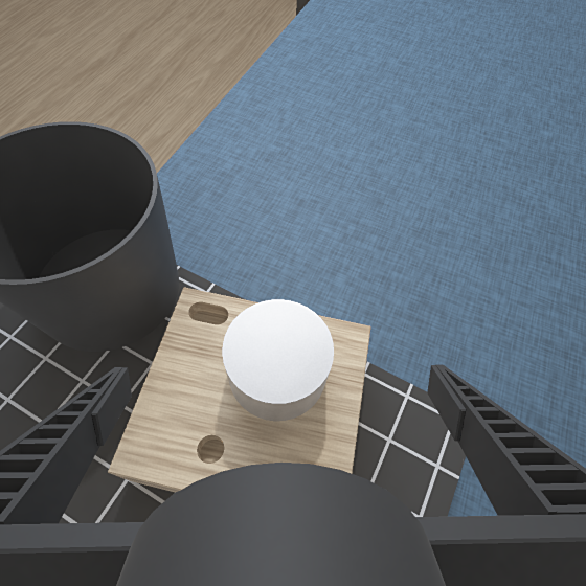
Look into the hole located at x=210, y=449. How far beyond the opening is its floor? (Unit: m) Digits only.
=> 0.010
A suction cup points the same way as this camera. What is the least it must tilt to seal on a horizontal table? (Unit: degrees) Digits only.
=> 30
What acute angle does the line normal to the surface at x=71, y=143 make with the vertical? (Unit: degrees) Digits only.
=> 86
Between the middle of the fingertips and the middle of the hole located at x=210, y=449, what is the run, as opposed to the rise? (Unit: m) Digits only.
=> 0.033
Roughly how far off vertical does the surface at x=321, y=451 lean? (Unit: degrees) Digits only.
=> 90
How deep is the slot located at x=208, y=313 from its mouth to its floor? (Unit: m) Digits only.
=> 0.011
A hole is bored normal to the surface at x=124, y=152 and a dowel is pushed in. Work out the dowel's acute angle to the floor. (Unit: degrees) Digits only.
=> 4
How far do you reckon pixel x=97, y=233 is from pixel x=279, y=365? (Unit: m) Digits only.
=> 0.174
